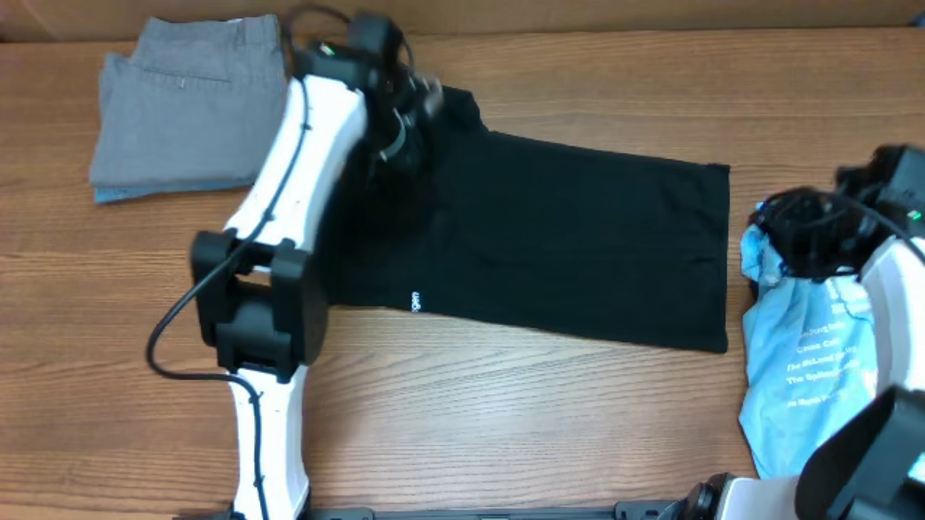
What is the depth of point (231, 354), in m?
0.566
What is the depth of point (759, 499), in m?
0.611
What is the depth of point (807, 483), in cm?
49.1
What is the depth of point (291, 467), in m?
0.657
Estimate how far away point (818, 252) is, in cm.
70.1
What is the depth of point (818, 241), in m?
0.697
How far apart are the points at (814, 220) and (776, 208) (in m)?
0.049
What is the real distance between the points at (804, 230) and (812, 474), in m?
0.323
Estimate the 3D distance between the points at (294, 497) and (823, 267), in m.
0.633
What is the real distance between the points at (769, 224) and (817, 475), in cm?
33.3
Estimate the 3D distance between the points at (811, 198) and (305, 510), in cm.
65.4
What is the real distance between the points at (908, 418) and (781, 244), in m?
0.358
